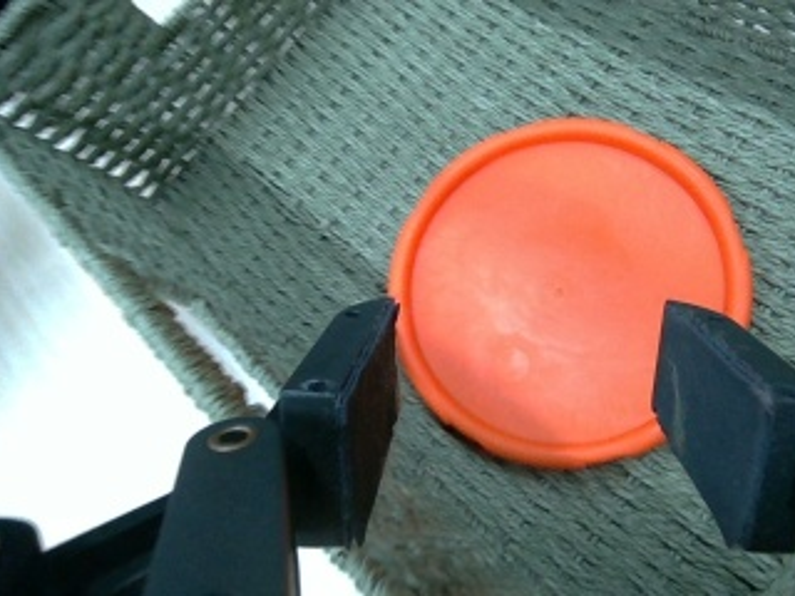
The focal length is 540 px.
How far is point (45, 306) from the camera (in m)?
0.350
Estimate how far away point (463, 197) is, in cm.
25.7
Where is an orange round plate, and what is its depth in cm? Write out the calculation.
Location: (570, 289)
Endpoints: (460, 431), (670, 144)
Size in pixels = √((670 - 460)² + (431 - 144)²) = 356 px
Physical size ≈ 15.2 cm
Depth = focal length · physical size / size in pixels = 540 · 15.2 / 356 = 23.1 cm
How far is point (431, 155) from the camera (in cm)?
29.0
